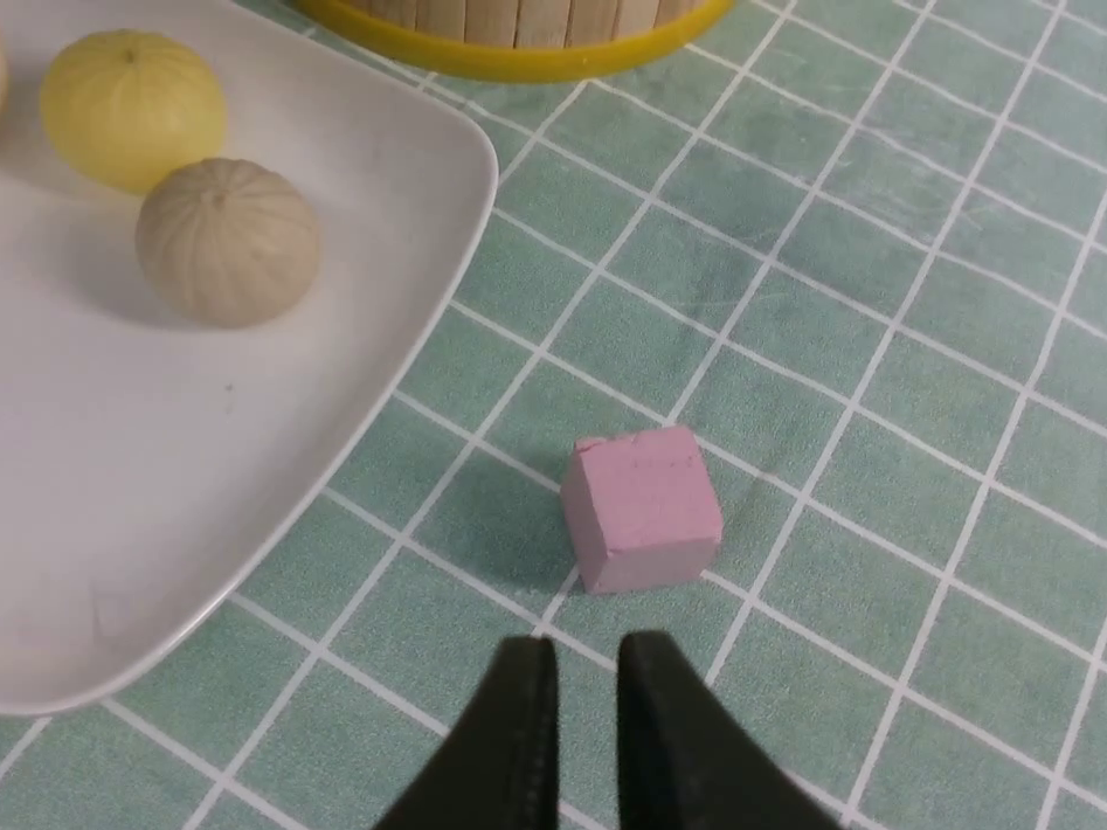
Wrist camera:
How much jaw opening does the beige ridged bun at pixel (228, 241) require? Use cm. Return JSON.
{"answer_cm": 4.7}
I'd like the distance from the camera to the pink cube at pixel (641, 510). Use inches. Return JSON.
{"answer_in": 10.2}
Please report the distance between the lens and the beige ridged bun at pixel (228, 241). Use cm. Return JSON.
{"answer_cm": 28.4}
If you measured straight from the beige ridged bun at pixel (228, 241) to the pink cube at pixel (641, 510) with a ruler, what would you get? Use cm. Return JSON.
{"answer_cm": 13.1}
